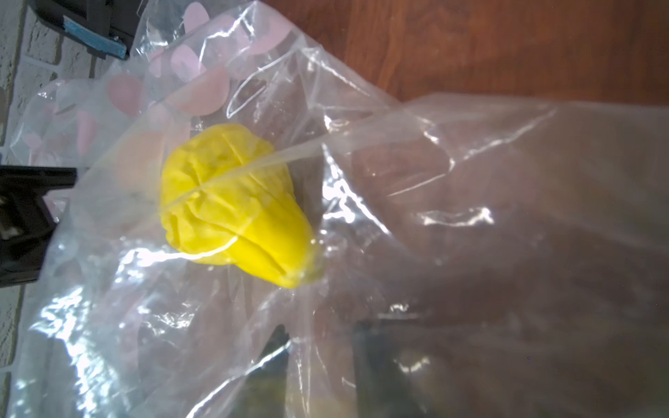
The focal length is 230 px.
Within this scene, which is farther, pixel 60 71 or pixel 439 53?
pixel 60 71

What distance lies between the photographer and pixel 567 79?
0.062m

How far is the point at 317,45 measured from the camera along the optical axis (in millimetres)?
127

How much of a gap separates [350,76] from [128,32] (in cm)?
38.8

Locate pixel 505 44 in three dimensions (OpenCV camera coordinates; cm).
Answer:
(5.6, -4.6, 7.2)

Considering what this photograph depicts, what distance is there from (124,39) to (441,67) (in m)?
0.451

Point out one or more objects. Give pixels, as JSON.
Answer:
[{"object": "yellow pear", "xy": [231, 202]}]

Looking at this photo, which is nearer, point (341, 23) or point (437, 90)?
point (437, 90)

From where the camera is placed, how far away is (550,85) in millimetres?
64

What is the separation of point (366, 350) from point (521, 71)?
3.78 inches

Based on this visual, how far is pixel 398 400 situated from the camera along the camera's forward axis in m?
0.066

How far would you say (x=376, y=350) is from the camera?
0.082 m

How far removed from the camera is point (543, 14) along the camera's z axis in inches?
2.62

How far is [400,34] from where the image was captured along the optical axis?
96 millimetres

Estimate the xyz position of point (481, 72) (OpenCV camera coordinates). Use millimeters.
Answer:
(51, -40, 75)

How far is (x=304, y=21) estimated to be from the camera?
0.131 m

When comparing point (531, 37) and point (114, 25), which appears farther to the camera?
point (114, 25)

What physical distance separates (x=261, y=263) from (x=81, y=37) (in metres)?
0.476
